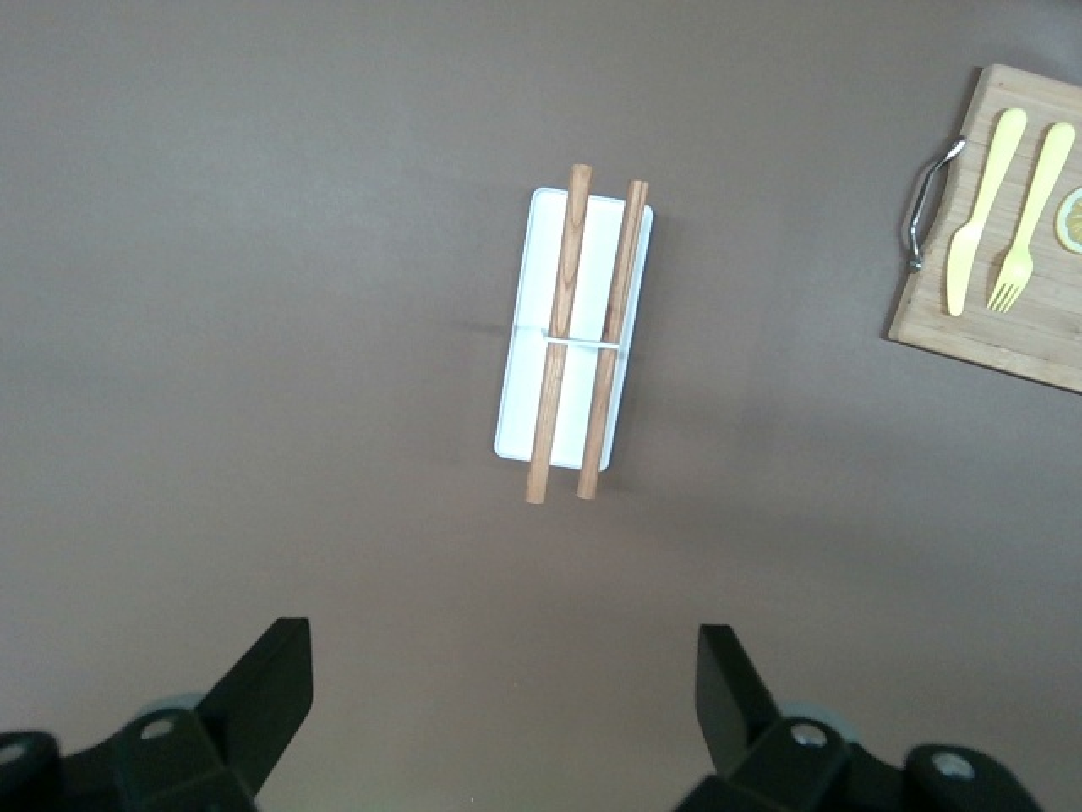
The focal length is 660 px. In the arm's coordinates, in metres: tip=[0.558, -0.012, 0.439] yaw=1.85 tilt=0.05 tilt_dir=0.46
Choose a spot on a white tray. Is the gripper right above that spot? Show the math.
White tray: at (516, 398)
Where the gripper would land: (531, 419)
Error right in the image ~ -0.012 m
Error up in the image ~ 0.019 m
Image right, in the arm's axes = (cos(yaw), sin(yaw)) = (cos(1.85), sin(1.85)) = (-0.276, 0.961)
Image up, in the arm's axes = (-sin(yaw), cos(yaw)) = (-0.961, -0.276)
Move = error right * image right + error up * image up = -0.012 * (-0.276, 0.961) + 0.019 * (-0.961, -0.276) = (-0.015, -0.017) m
Target = tip + move = (0.558, -0.012) + (-0.015, -0.017) = (0.543, -0.029) m
Distance to move = sqrt((-0.015)**2 + (-0.017)**2) = 0.023 m
Lined up (within 0.02 m)? 0.023 >= 0.02, so no
